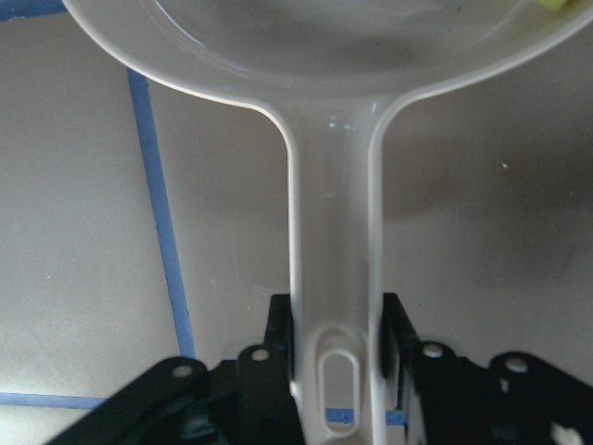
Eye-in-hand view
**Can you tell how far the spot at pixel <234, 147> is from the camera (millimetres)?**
222

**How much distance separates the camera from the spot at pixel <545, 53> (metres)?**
0.192

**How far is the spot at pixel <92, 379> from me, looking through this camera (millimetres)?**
276

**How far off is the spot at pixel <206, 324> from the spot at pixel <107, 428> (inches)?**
6.8

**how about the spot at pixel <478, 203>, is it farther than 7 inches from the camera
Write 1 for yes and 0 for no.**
1

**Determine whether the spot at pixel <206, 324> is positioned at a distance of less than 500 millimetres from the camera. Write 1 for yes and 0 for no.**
1

